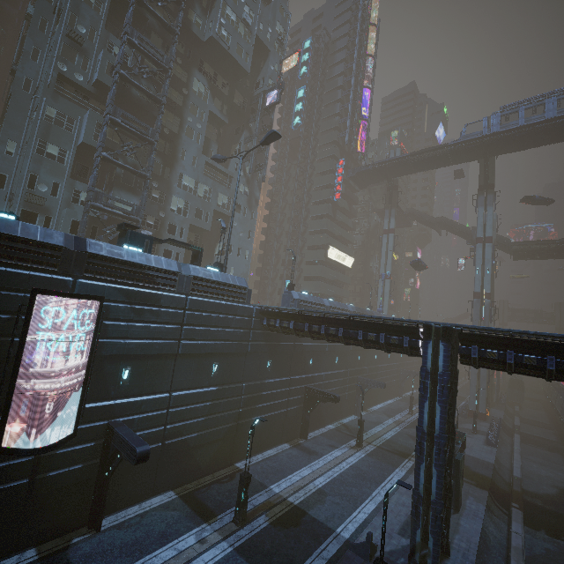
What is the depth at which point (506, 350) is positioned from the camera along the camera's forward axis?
13344mm

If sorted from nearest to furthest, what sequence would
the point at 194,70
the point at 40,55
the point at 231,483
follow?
1. the point at 231,483
2. the point at 40,55
3. the point at 194,70

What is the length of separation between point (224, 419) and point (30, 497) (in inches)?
414

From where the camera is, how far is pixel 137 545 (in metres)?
13.2

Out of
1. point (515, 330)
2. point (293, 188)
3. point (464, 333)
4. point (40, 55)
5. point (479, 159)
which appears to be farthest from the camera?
point (293, 188)

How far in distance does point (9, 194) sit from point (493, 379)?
76.0m

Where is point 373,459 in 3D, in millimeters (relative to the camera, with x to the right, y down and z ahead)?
(8066, 15703, 24938)

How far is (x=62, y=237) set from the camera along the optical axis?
44.4 feet

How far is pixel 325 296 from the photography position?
5556 cm

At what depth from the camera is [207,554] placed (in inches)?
520

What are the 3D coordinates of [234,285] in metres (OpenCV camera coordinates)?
(-3.58, 0.23, 21.44)

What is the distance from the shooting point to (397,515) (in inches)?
701

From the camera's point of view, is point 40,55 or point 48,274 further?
point 40,55

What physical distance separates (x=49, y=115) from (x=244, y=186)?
21.9 m

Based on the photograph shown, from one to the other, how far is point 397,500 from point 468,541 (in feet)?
13.7

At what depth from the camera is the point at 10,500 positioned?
11758 millimetres

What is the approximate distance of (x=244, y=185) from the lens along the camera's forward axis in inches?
1596

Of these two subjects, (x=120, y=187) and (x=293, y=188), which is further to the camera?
(x=293, y=188)

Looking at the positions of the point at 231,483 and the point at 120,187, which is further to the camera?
the point at 120,187

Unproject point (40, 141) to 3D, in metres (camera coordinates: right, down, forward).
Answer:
(-19.98, -11.61, 23.30)

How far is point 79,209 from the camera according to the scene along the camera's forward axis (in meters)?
25.4

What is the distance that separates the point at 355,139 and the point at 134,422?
62.7 metres

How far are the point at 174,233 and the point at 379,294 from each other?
1537 inches
